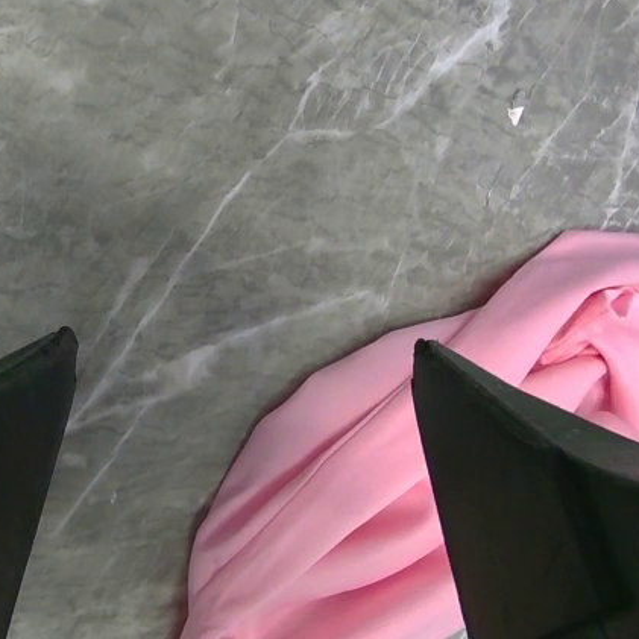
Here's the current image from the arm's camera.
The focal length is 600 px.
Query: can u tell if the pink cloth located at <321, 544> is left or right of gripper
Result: Right
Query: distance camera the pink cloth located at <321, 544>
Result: 225mm
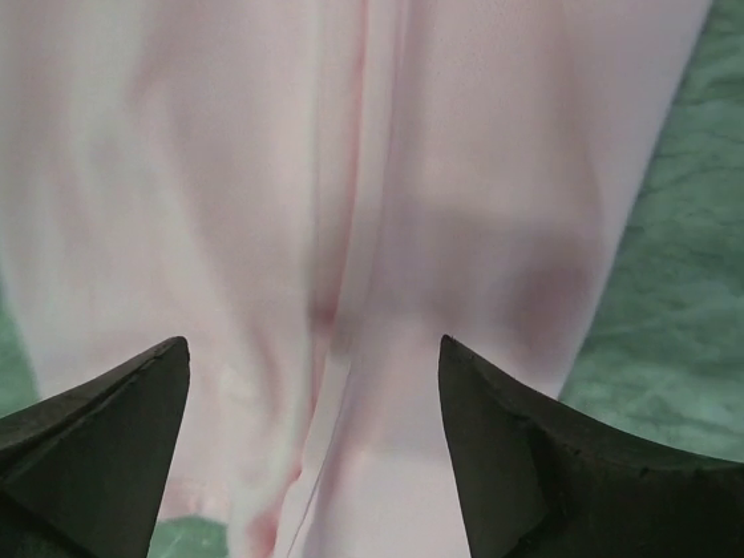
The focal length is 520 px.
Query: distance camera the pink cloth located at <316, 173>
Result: 164mm
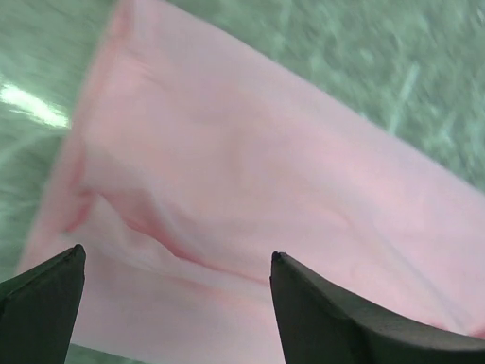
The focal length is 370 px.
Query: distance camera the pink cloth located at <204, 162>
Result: 241mm
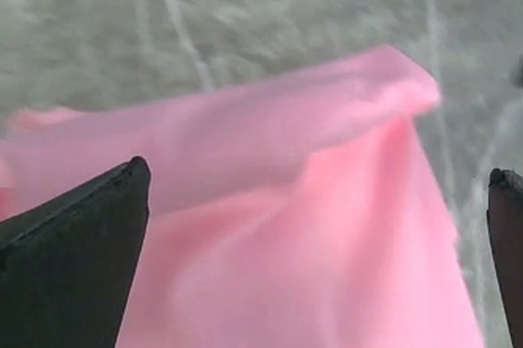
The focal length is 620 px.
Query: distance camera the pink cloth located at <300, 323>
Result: 282mm
